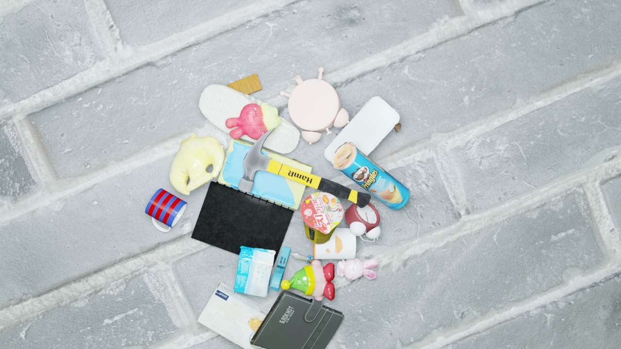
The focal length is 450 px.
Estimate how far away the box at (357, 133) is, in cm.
112.6
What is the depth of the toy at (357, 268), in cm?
117.3
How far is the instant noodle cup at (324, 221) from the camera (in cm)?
107.3
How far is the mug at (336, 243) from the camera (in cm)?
115.0
